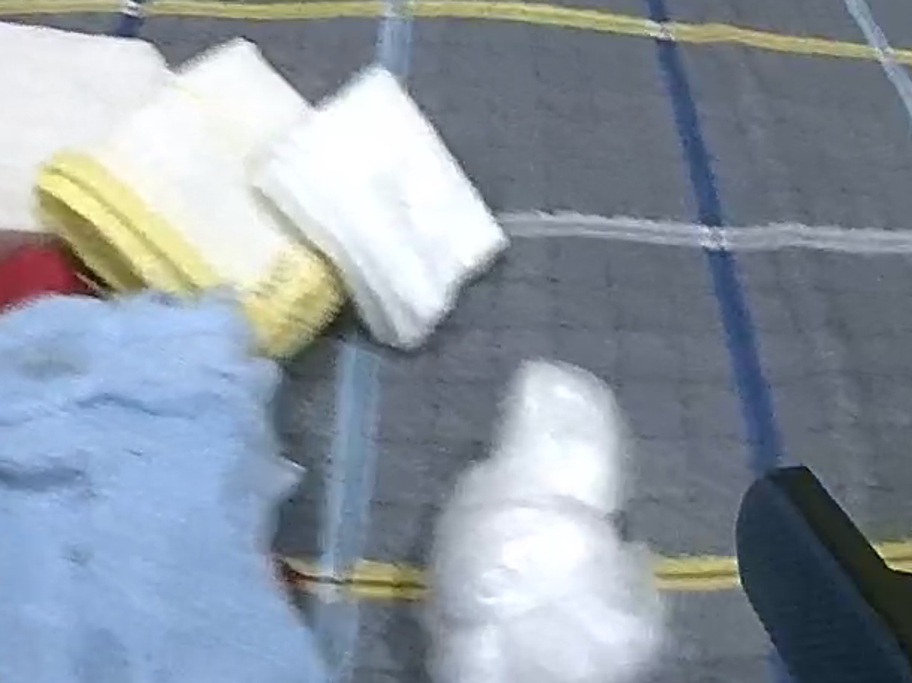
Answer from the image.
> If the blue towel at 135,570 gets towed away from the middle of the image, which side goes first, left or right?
left
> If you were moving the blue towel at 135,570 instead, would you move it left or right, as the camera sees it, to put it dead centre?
right
